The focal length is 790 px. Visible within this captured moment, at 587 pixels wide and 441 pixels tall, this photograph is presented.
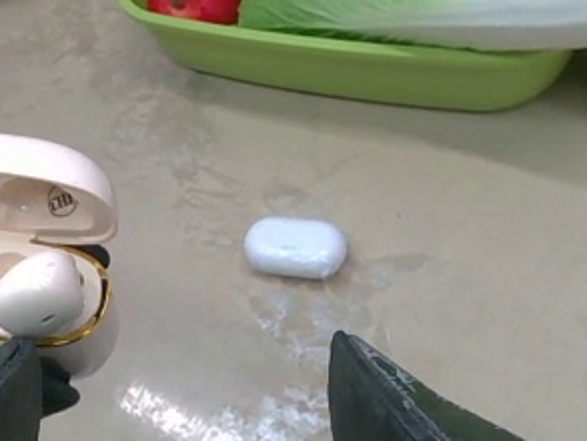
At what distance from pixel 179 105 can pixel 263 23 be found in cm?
10.4

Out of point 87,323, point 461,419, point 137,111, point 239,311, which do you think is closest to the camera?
point 461,419

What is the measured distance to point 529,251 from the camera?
50.9 cm

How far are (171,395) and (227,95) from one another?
250mm

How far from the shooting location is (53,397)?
6.03 inches

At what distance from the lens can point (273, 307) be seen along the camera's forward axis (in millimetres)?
516

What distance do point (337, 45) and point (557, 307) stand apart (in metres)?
0.21

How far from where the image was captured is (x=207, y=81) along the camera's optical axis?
25.13 inches

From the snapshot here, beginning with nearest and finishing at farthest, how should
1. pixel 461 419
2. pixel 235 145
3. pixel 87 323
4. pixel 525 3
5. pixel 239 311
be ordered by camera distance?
pixel 461 419 < pixel 87 323 < pixel 525 3 < pixel 239 311 < pixel 235 145

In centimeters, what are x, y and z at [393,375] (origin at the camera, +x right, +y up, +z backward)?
(1.5, -2.3, -11.9)

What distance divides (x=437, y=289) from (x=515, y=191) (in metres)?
0.09

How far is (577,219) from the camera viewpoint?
1.692 ft

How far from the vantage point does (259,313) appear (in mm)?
516

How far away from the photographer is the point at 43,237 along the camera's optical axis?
160 millimetres

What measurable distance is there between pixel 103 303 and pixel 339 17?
1.321 ft

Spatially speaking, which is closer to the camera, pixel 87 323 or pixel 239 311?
pixel 87 323

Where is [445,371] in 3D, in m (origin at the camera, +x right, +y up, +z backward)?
(0.088, -0.089, -0.474)

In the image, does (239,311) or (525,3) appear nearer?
(525,3)

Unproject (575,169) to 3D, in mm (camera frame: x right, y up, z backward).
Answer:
(179, 32, -536)

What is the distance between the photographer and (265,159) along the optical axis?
584 millimetres

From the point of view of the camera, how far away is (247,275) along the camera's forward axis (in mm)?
533

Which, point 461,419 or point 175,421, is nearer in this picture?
point 461,419

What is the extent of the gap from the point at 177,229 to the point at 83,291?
0.42 m
